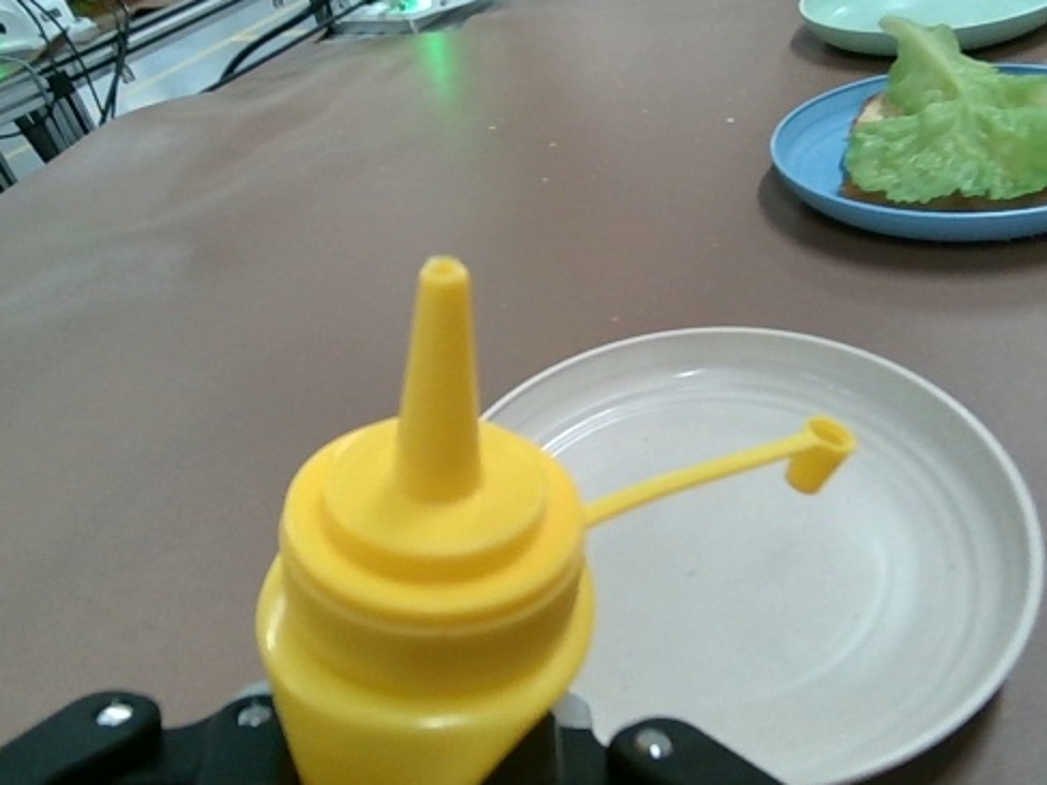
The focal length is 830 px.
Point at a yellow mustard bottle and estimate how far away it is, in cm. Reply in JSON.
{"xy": [425, 608], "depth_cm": 9.5}
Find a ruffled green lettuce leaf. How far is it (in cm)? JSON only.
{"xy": [990, 134], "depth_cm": 40.9}
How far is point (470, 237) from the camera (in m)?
0.527
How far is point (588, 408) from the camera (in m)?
0.350
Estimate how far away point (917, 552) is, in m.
0.266
